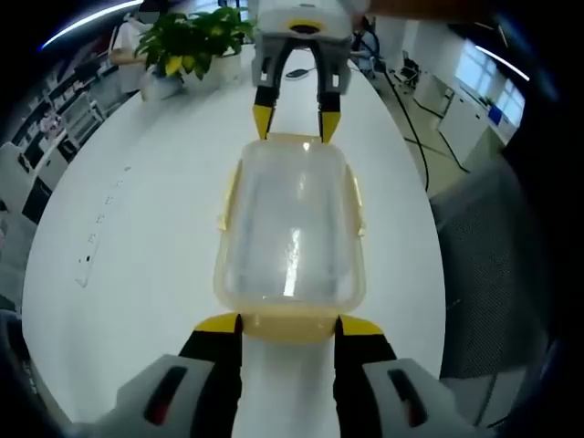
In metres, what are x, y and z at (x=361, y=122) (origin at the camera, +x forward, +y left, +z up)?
(0.372, -0.166, 0.237)

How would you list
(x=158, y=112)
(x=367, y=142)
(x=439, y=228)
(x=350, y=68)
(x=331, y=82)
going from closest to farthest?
(x=331, y=82) → (x=439, y=228) → (x=367, y=142) → (x=158, y=112) → (x=350, y=68)

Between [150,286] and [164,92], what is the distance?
66.8 cm

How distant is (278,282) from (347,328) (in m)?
0.099

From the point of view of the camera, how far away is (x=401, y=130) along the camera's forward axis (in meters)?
1.910

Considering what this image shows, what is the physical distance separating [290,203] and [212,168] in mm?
162

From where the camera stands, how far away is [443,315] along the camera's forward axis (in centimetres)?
18.3

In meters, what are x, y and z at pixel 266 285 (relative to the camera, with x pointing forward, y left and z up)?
(0.178, 0.021, -0.056)

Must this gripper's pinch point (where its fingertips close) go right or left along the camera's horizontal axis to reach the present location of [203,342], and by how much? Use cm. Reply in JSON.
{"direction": "left", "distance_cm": 3.7}

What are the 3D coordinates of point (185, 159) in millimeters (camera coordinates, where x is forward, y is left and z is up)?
(301, 189, 123)

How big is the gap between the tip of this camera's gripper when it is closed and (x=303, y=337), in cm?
2.8

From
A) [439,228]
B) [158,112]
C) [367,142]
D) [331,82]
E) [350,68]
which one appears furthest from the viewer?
[350,68]

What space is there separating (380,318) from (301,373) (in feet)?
0.355

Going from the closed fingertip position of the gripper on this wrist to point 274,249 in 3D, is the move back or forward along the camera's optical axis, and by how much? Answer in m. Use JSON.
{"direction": "forward", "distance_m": 0.070}

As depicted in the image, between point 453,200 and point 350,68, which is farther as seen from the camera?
point 350,68

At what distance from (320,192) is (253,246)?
100mm

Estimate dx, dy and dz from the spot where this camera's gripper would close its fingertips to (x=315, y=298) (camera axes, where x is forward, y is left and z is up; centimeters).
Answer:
(5.0, -2.8, -1.8)

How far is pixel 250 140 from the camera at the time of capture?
32.1 cm

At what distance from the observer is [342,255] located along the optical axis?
194mm

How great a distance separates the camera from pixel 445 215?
0.256 meters

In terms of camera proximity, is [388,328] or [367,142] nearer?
[388,328]

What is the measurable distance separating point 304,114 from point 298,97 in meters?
0.102

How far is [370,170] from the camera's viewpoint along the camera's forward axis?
0.971ft

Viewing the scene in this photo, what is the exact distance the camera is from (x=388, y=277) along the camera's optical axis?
0.211 meters

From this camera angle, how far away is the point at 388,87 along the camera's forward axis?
2714mm

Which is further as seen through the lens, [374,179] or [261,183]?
[374,179]

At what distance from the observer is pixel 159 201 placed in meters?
0.257
